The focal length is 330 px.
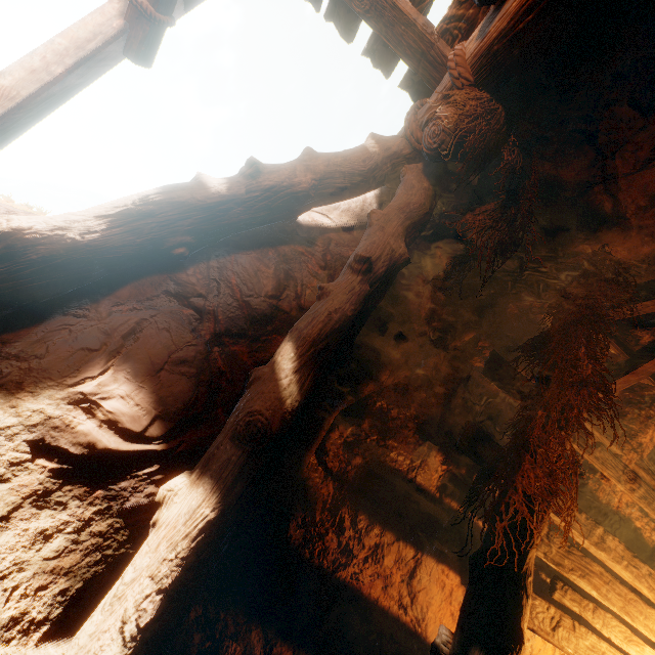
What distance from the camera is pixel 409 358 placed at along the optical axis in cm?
291

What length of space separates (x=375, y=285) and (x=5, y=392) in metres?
2.16

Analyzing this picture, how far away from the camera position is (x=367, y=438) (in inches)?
105

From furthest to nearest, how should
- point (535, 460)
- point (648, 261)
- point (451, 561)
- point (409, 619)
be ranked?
point (648, 261) > point (451, 561) > point (409, 619) > point (535, 460)

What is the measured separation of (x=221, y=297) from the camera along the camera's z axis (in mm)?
2266

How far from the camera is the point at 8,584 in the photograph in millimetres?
1375

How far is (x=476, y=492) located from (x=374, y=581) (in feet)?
3.44

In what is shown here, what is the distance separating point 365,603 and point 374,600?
74 millimetres

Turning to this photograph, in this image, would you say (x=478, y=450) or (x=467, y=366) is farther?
(x=467, y=366)

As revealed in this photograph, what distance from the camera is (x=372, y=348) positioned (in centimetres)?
277

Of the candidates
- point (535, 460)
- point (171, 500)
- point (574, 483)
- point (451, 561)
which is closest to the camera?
point (171, 500)

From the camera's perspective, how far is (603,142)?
2453 millimetres

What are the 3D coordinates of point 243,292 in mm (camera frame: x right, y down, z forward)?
(-604, -253, 2344)

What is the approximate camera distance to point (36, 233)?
5.61ft

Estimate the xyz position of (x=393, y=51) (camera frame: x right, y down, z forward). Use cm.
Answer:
(58, -242, 287)

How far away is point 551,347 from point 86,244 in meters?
3.38

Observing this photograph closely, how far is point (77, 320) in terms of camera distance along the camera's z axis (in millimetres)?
1943

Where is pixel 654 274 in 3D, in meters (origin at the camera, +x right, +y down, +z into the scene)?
(3.02, -0.49, 3.03)

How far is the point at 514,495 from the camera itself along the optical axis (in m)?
2.22

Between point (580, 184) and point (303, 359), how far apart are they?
9.08ft

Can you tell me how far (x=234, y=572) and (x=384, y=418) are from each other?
1.50m

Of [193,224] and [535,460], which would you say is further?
[535,460]
